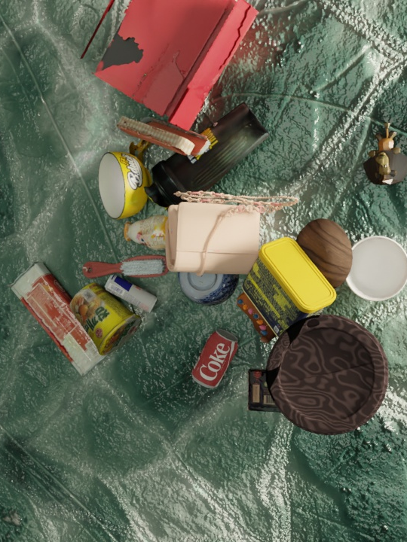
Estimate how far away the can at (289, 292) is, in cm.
112.8
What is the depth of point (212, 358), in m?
1.191
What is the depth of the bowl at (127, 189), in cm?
121.2
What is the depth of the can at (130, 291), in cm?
124.9
